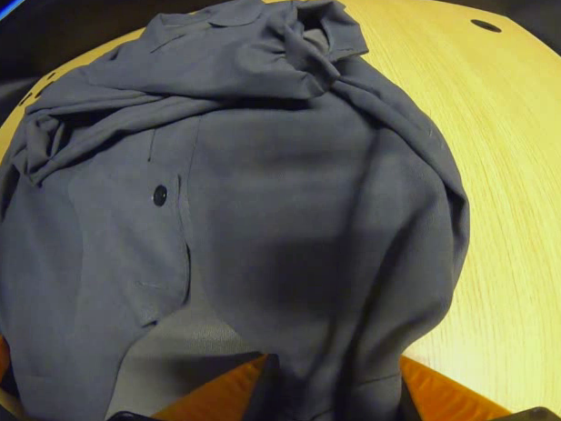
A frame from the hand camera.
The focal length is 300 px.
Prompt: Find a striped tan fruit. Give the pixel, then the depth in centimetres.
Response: Not found.

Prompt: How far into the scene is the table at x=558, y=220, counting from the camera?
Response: Approx. 13.6 cm.

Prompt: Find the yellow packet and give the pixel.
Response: Yellow packet not visible.

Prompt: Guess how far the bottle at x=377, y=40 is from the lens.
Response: Bottle not found.

